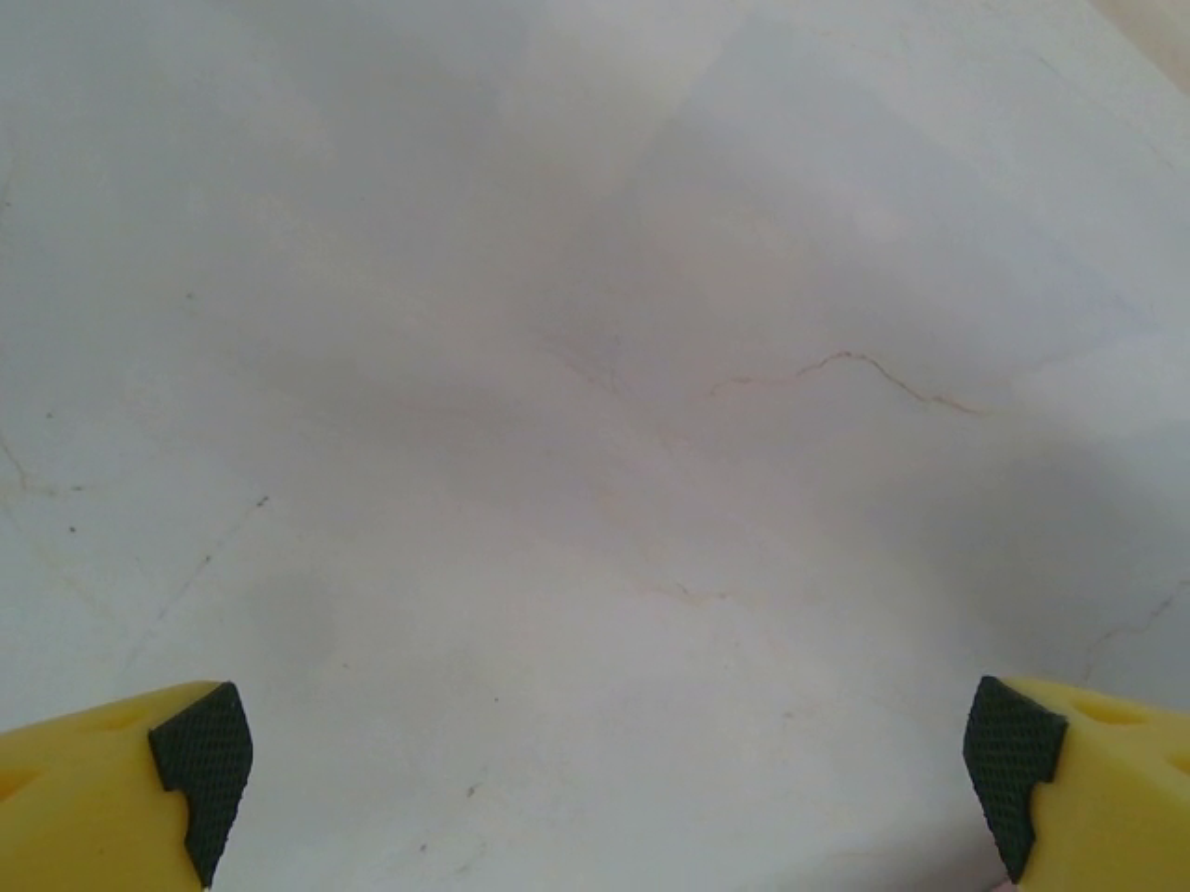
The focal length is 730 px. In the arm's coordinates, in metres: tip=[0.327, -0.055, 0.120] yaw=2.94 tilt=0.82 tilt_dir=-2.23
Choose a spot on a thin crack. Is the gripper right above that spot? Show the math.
Thin crack: pixel (845, 354)
Spot straight below the gripper: (430, 683)
Offset right in the image: about 0.145 m
Offset up in the image: about 0.111 m
Image right, in the arm's axes = (cos(yaw), sin(yaw)) = (cos(2.94), sin(2.94)) = (-0.980, 0.200)
Image up, in the arm's axes = (-sin(yaw), cos(yaw)) = (-0.200, -0.980)
Move = offset right * image right + offset up * image up = 0.145 * (-0.980, 0.200) + 0.111 * (-0.200, -0.980) = (-0.164, -0.080) m
Goal = tip + move = (0.327, -0.055) + (-0.164, -0.080) = (0.163, -0.135) m
Distance to move = sqrt((-0.164)^2 + (-0.080)^2) = 0.182 m
Lined up (within 0.02 m)? 0.182 >= 0.02, so no
